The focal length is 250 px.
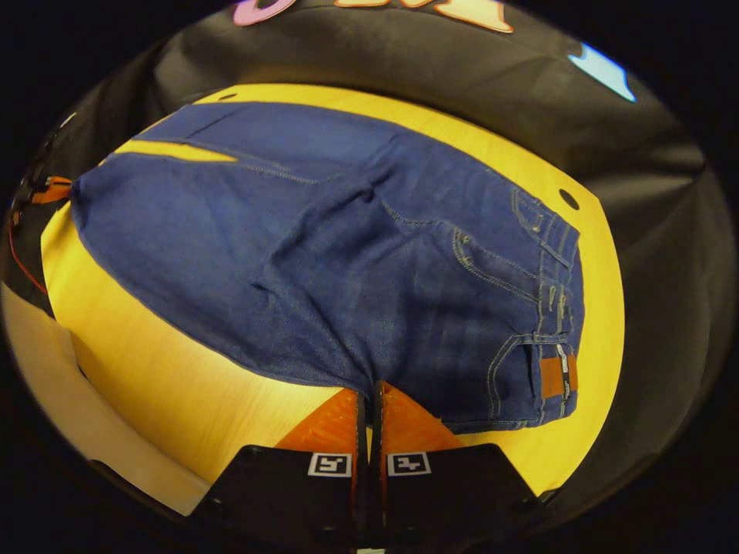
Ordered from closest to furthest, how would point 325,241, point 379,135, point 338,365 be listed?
1. point 338,365
2. point 325,241
3. point 379,135

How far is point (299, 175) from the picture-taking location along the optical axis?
22.5cm

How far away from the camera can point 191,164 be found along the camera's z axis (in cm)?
22.5

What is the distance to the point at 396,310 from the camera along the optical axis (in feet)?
0.564

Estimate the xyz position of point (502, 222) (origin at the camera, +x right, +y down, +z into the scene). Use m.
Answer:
(0.143, -0.067, 0.234)

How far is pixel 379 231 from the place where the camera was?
20.3cm

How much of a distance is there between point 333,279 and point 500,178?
26.6 centimetres

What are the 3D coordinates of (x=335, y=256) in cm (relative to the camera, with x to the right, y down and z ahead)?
(-2.6, -1.7, 18.4)

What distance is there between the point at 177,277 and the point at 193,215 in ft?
0.245

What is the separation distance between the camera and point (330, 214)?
20.0cm

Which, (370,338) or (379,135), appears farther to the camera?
(379,135)

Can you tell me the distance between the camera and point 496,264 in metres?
0.208

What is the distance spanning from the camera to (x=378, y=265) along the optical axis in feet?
0.619

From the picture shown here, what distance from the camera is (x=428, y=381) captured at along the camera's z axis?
0.148m

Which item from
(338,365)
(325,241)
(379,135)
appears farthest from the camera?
(379,135)

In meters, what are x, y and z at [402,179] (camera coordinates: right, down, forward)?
(0.034, -0.116, 0.241)

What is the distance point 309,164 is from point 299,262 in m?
0.140

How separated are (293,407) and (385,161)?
0.276m

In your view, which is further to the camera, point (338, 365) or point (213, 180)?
point (213, 180)

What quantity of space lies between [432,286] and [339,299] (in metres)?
0.071

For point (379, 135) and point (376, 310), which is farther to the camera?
point (379, 135)

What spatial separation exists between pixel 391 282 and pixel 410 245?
0.140 ft

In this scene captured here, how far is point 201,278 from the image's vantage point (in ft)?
0.552
